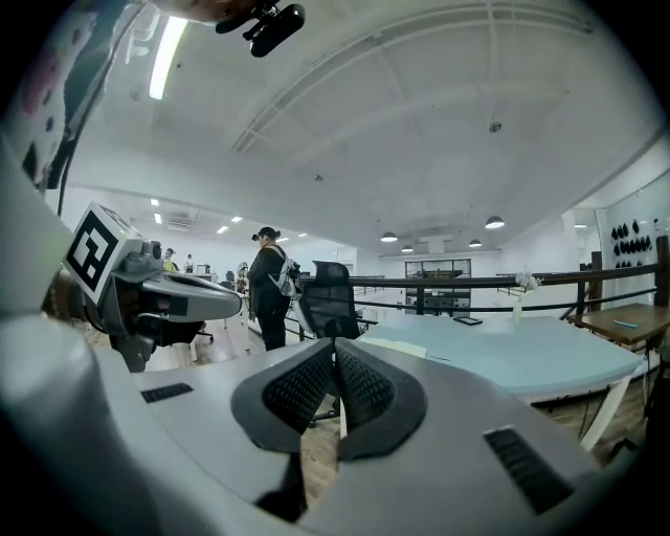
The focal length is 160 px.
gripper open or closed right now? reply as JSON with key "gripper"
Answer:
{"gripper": "closed"}
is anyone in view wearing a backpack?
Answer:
Yes, one person is.
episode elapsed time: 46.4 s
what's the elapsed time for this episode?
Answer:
46.4 s
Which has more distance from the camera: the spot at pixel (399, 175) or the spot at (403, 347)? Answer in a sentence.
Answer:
Measured from the camera, the farther of the spot at (403, 347) and the spot at pixel (399, 175) is the spot at pixel (399, 175).
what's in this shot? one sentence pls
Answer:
A wrist or gripper camera view of a large white-walled indoor space, with dark gripper fingers in front, a black mesh office chair, a person in dark clothes with a backpack, a pale blue-topped table and a dark railing.
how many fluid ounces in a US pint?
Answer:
16 US fluid ounces
